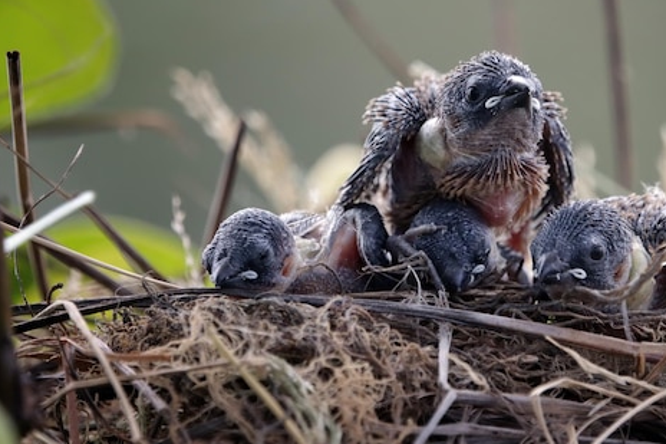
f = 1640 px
What's the minimum gripper opening that fits around the upright fledgling bird @ column 468, row 150? 35 mm
